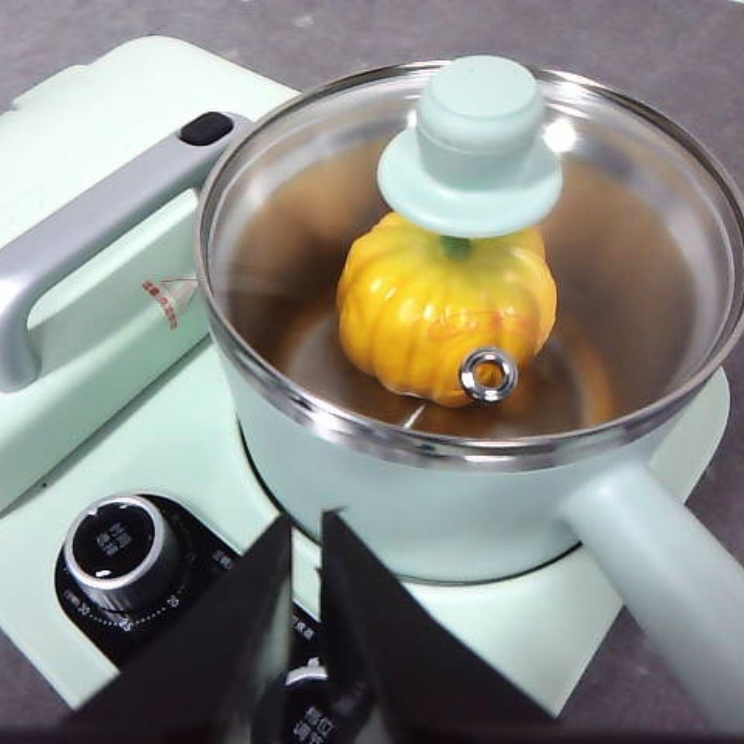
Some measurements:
Input: Taking min over x of the image's centre point and the pot handle seen at [702, 611], which would be picked, the object or the centre?
Output: The centre.
Input: Seen from the camera, does reaching the knob seen at [121, 546] from its right put the hand between the pot handle seen at [702, 611] and the knob seen at [121, 546]?
Output: Yes.
Input: Consider two statements: the knob seen at [121, 546] is to the right of the pumpkin seen at [423, 298], and the knob seen at [121, 546] is to the left of the pumpkin seen at [423, 298]. Which statement fails, the first claim or the second claim?
Output: The first claim.
Input: Suppose we store range-from-camera for the pot handle seen at [702, 611] and the pumpkin seen at [423, 298]. Which gets the maximum of the two ranges, the pot handle seen at [702, 611] or the pumpkin seen at [423, 298]?
Output: The pumpkin.
